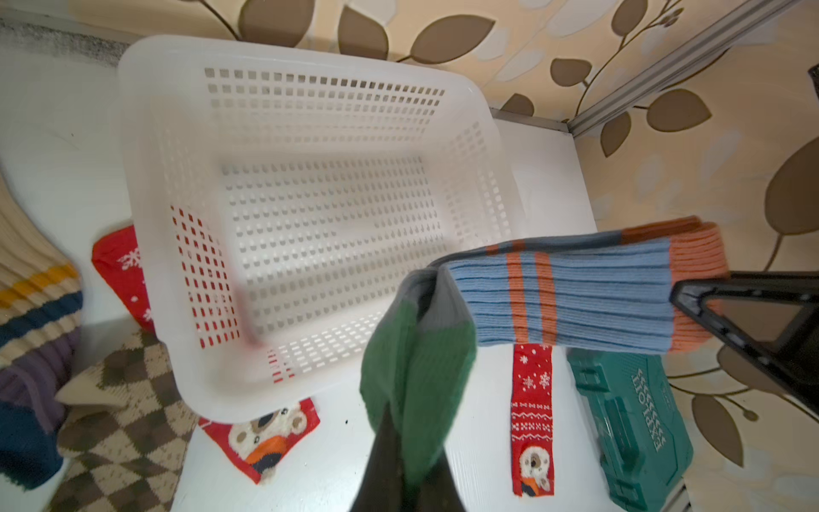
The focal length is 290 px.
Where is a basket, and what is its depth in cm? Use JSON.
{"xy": [314, 171], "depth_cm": 34.5}
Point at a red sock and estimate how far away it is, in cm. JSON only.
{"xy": [533, 470], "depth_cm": 39.8}
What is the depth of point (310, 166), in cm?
34.4
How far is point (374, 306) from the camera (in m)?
0.345
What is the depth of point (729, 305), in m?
0.186
